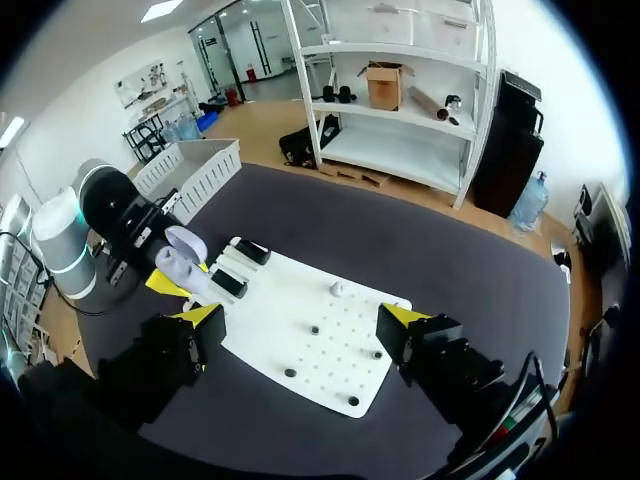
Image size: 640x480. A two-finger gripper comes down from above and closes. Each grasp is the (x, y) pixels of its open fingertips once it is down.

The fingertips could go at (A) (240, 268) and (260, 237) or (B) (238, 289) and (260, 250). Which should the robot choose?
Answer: A

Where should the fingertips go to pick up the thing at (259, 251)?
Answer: [[247, 266], [263, 244]]

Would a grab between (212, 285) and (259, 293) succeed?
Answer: Yes

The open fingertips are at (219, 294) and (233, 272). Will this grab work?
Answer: Yes

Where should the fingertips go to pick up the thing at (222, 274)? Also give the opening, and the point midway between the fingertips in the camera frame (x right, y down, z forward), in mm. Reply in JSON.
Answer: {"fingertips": [[226, 300], [242, 276]], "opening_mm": 43, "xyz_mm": [-104, 78, 283]}

